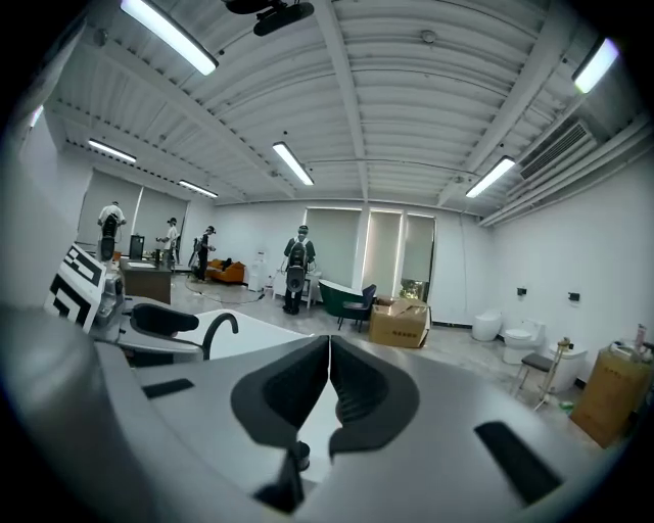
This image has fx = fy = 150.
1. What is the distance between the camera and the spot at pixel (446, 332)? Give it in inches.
That's 106.1 in.
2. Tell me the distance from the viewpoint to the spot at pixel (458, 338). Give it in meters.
The camera is 2.366 m from the spot at pixel (458, 338).
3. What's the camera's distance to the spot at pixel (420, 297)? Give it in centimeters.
It's about 357.6 cm away.
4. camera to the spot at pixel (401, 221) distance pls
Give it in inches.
Estimated at 145.4 in.
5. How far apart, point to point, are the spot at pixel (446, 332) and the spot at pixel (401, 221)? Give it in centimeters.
Roughly 284.8 cm.
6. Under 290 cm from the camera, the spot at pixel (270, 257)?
No
